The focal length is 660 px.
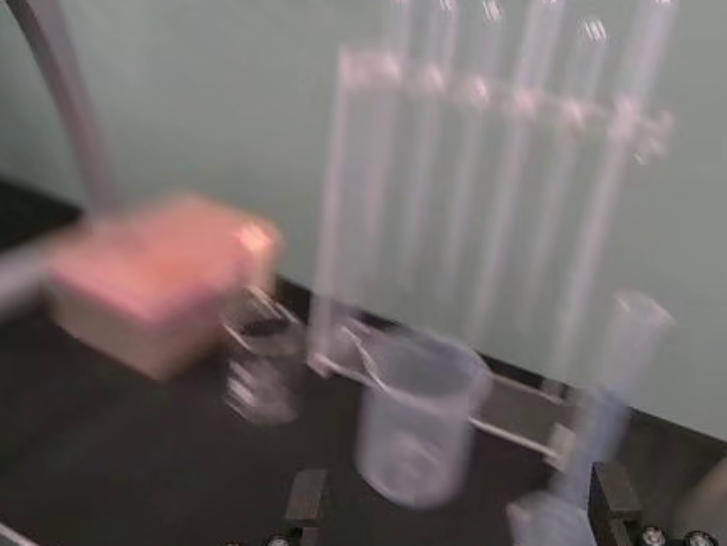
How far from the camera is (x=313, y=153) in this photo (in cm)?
75.4

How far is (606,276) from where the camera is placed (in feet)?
2.103

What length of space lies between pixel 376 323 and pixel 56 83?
25.2cm

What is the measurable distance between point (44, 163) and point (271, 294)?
67.7cm

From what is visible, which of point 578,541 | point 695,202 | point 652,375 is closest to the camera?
point 578,541

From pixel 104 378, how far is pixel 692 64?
0.502m

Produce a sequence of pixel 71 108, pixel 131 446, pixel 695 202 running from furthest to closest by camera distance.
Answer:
pixel 695 202
pixel 71 108
pixel 131 446

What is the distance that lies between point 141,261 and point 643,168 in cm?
43.7

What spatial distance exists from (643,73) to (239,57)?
1.850ft

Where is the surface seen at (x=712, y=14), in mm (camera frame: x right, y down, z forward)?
(283, -210, 506)

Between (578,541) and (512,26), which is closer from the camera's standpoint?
(578,541)

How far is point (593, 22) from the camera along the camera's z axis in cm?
55.1

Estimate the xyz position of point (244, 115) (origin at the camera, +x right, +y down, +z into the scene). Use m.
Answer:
(-0.137, -0.184, 0.779)

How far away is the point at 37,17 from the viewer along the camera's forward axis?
1.257ft

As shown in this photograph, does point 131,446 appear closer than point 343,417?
Yes

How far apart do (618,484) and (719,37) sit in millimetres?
484

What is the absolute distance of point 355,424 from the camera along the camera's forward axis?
0.367 metres

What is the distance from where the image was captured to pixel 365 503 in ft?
1.057

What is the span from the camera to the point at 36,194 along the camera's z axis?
57.0cm

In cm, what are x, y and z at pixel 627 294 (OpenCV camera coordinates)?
(26.1, 2.2, 63.6)

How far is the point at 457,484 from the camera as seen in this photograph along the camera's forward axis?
336 millimetres

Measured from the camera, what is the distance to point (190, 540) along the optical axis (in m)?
0.297
